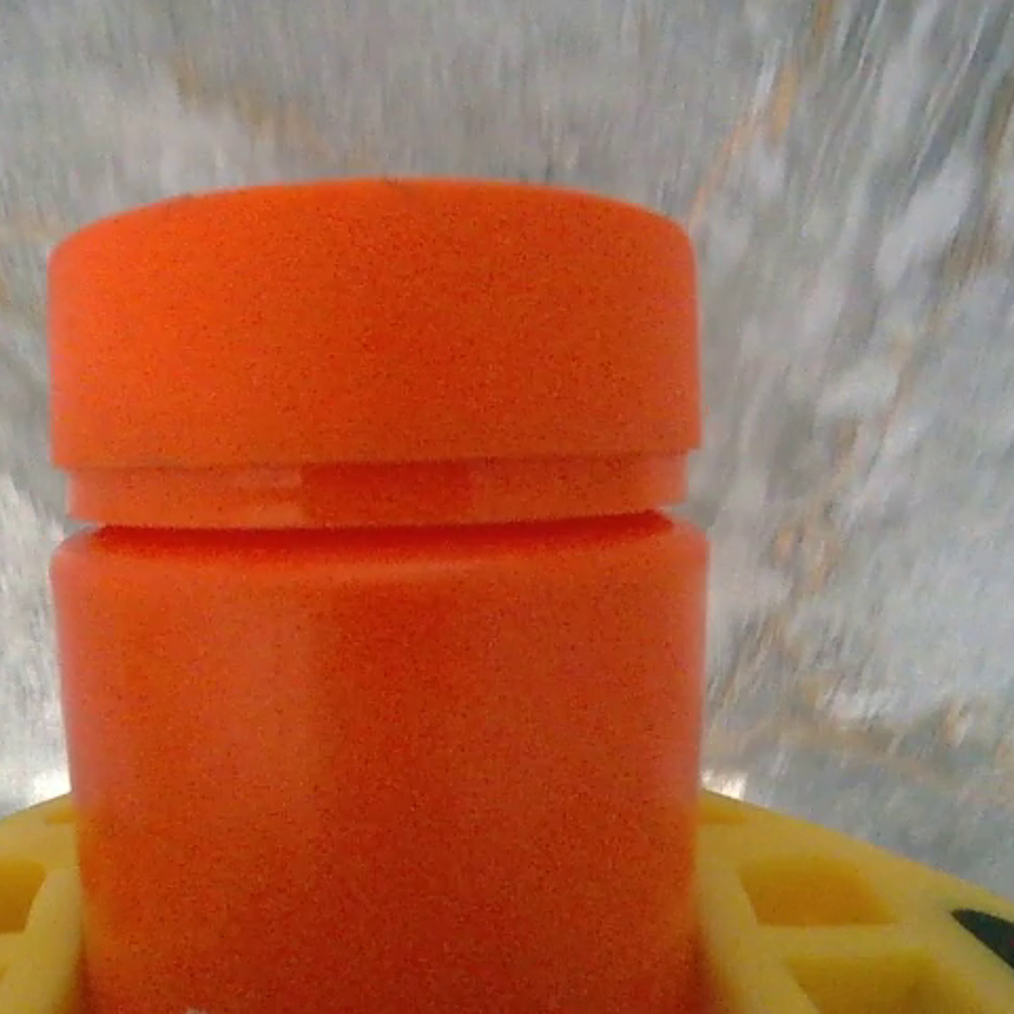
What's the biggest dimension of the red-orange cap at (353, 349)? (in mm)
about 43 mm
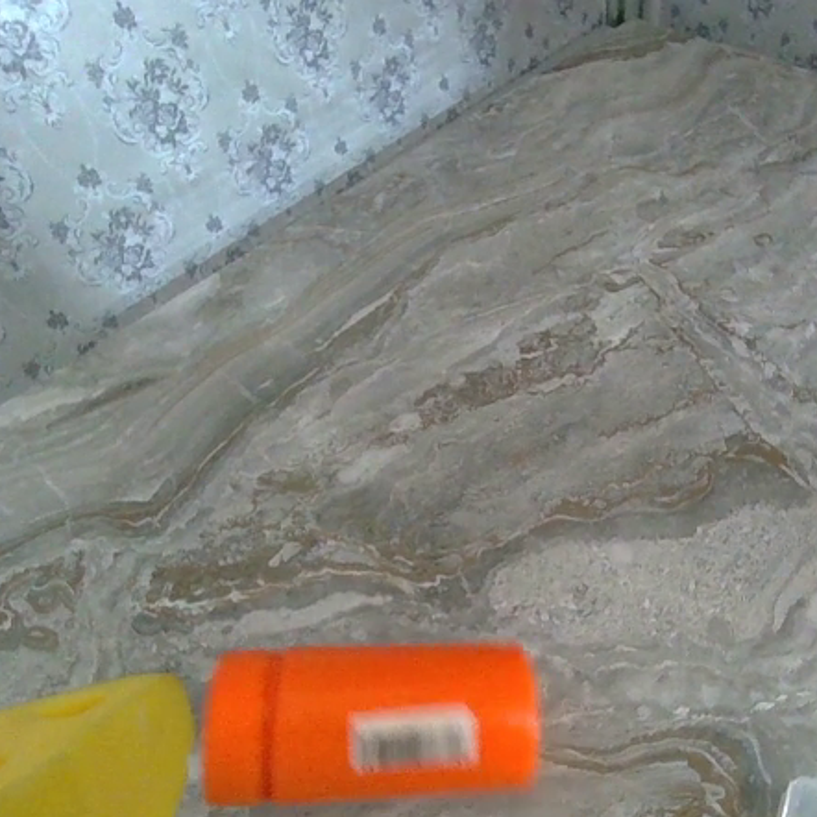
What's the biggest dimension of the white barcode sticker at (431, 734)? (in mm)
about 43 mm
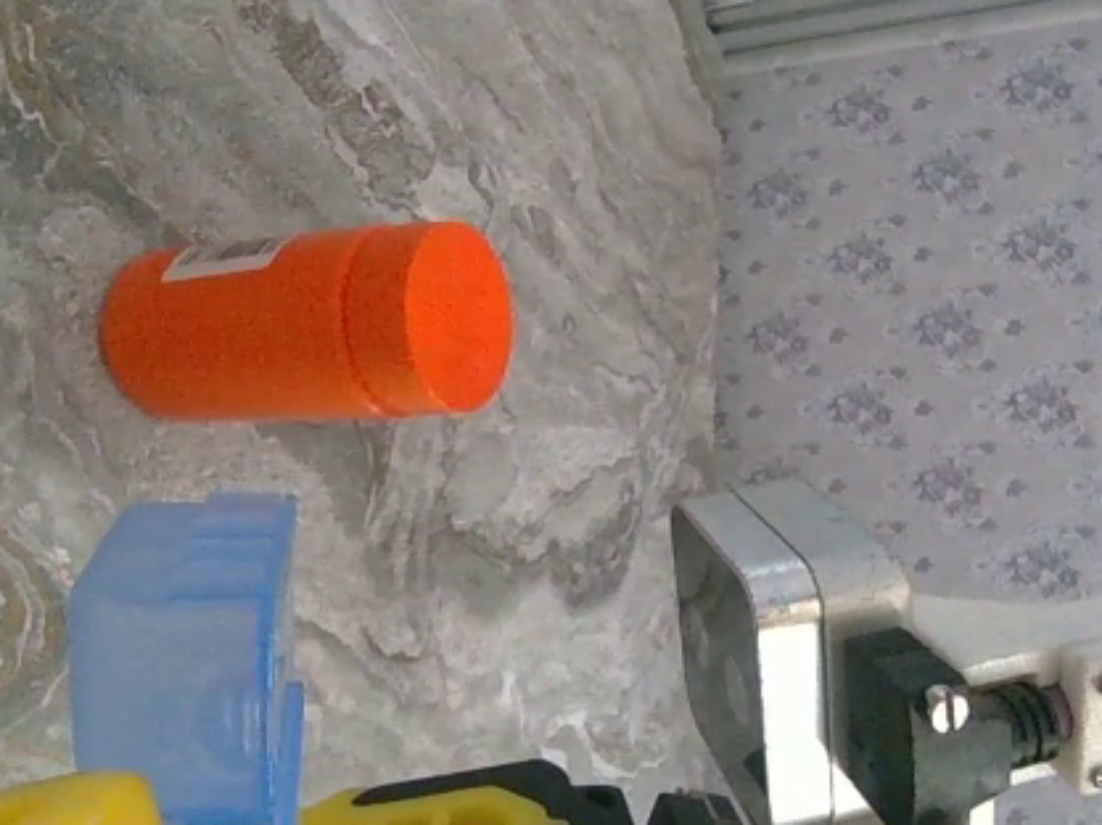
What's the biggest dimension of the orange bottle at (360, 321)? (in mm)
about 119 mm
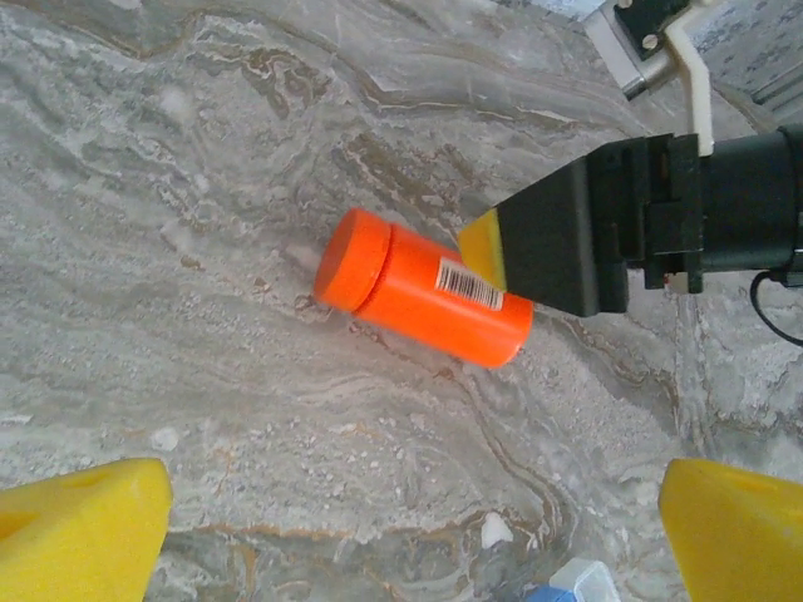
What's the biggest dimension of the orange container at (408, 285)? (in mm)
about 114 mm
